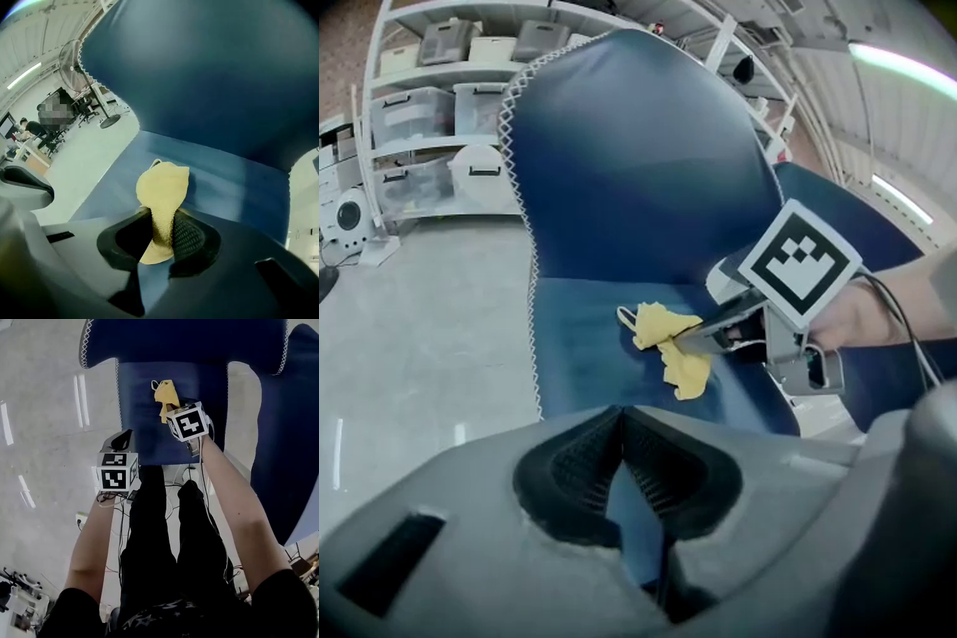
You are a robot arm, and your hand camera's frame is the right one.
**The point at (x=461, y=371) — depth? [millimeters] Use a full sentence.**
The point at (x=461, y=371) appears at a camera distance of 462 mm.

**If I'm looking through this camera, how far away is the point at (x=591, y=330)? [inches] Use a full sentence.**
The point at (x=591, y=330) lies at roughly 9.0 in from the camera.

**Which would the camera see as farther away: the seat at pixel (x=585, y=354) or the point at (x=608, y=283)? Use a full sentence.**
Ranking the seat at pixel (x=585, y=354) and the point at (x=608, y=283) by depth, the farther comes out as the point at (x=608, y=283).

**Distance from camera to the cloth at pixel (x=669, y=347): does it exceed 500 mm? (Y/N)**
N

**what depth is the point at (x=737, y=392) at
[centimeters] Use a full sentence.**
The point at (x=737, y=392) appears at a camera distance of 25.5 cm.

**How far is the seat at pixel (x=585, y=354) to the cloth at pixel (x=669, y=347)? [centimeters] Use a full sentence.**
The distance from the seat at pixel (x=585, y=354) to the cloth at pixel (x=669, y=347) is 10.3 cm.

